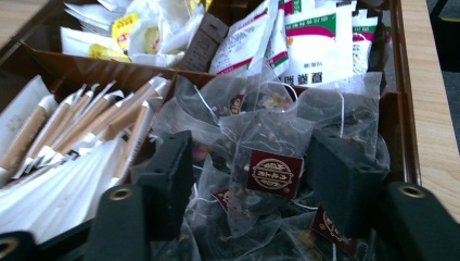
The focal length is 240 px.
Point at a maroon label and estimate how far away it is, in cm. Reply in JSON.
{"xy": [275, 170], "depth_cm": 9.6}
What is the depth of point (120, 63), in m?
0.159
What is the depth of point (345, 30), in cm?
16.0
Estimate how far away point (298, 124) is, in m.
0.113
